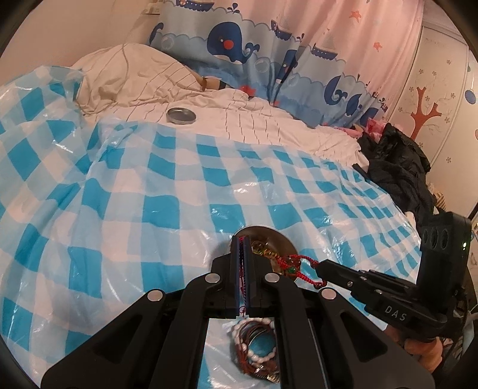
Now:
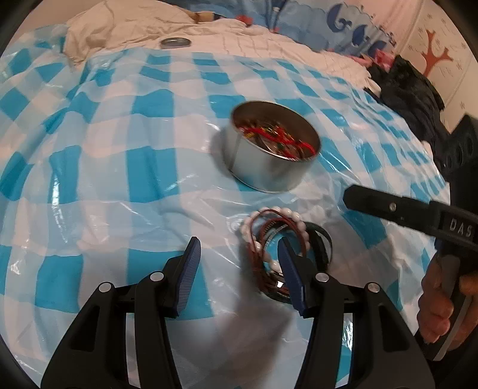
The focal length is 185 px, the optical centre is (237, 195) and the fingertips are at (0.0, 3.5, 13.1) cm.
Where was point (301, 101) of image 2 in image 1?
[291, 207]
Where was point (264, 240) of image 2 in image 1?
[248, 342]
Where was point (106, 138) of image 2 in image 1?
[121, 243]
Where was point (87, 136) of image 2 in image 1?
[102, 236]
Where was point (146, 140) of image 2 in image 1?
[157, 255]
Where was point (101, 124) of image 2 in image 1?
[115, 224]
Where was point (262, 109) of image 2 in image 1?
[255, 232]
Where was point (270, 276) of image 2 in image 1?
[252, 365]
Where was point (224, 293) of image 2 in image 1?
[220, 375]
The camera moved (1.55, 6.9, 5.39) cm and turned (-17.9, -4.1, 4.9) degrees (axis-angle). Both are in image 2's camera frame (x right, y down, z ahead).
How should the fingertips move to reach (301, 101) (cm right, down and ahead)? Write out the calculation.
Match in image 1: (291, 207)
Lens distortion: too large to triangulate
Depth ≈ 27.8 cm
Right of the camera ≈ 11.0 cm
Down from the camera ≈ -16.2 cm
From the fingertips = (right, down, depth) - fingertips = (11.0, -16.2, 27.8) - (0.0, 3.5, 13.1) = (11.0, -19.7, 14.7) cm
Between the fingers? no
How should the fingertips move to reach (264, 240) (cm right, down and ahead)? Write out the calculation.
Match in image 1: (248, 342)
Lens distortion: too large to triangulate
Depth ≈ 14.4 cm
Right of the camera ≈ 2.1 cm
Down from the camera ≈ 3.7 cm
From the fingertips = (right, down, depth) - fingertips = (2.1, 3.7, 14.4) - (0.0, 3.5, 13.1) = (2.1, 0.2, 1.3) cm
Between the fingers? maybe
